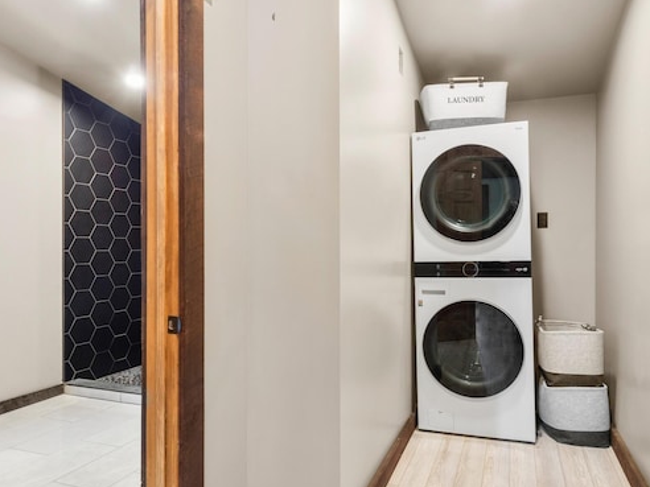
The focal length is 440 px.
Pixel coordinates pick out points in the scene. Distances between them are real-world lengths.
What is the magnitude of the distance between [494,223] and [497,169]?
32 cm

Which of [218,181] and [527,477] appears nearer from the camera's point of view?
[218,181]

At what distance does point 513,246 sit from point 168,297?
1.94 m

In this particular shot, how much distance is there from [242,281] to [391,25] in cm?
154

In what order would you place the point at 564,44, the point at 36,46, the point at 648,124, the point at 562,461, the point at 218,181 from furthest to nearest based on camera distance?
the point at 36,46 > the point at 564,44 > the point at 562,461 > the point at 648,124 > the point at 218,181

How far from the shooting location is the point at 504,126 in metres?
2.52

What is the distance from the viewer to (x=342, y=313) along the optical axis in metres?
1.51

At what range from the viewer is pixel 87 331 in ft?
12.4

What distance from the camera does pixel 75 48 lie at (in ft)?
10.2

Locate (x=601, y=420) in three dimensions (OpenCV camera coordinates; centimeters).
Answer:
(156, 100, 235)

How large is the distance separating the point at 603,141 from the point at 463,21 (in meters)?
1.36

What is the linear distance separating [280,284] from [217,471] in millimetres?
655

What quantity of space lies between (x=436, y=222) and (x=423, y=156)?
41cm

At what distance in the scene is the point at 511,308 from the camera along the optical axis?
97.1 inches

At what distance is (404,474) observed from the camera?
2099 millimetres

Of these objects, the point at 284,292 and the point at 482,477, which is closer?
the point at 284,292

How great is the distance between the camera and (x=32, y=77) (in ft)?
11.0

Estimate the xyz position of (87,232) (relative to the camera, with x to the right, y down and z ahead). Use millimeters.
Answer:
(-1962, -81, 3834)

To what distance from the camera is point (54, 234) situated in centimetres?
353

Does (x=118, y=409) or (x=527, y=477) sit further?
(x=118, y=409)

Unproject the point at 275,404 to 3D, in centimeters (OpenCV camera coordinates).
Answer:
(-17, 58, 158)

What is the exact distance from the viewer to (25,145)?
330 centimetres

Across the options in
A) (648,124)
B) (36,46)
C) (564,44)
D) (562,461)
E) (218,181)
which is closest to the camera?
(218,181)
